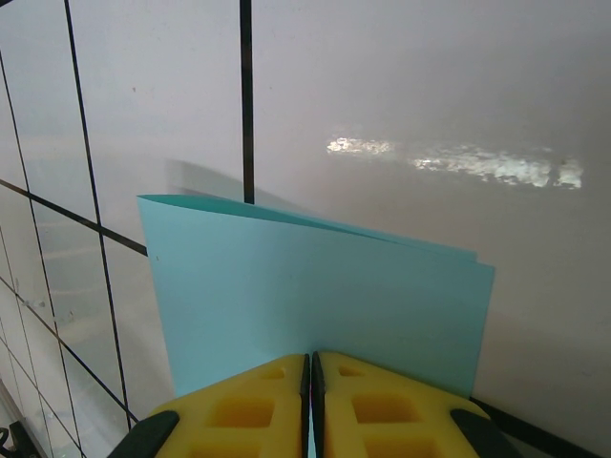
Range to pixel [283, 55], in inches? 3 in
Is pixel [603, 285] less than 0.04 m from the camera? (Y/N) N
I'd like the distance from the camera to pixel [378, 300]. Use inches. 3 in
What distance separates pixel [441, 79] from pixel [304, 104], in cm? 3 cm
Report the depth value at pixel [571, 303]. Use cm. 6 cm
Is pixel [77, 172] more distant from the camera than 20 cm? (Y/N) N
